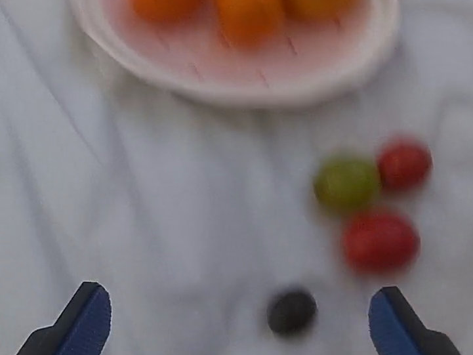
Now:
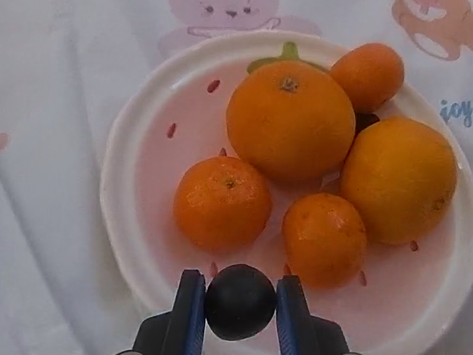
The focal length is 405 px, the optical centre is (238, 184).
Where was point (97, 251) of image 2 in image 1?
[70, 35]
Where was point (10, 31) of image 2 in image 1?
out of view
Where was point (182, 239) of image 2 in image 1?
[138, 22]
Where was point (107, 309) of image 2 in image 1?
[76, 72]
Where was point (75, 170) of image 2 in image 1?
out of view
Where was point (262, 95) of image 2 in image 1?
out of view
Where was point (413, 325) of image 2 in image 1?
[336, 75]
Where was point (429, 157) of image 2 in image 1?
out of view
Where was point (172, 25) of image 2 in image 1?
out of view
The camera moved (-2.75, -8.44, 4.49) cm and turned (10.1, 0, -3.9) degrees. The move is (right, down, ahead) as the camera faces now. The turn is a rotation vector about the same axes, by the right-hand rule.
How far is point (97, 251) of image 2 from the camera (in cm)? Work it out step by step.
Match in image 1: (70, 35)
Lens distortion: too large to triangulate
Estimated depth ≈ 17.4 cm
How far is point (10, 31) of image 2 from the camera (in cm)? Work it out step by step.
Match in image 1: out of view, so can't triangulate
Estimated depth ≈ 21.6 cm
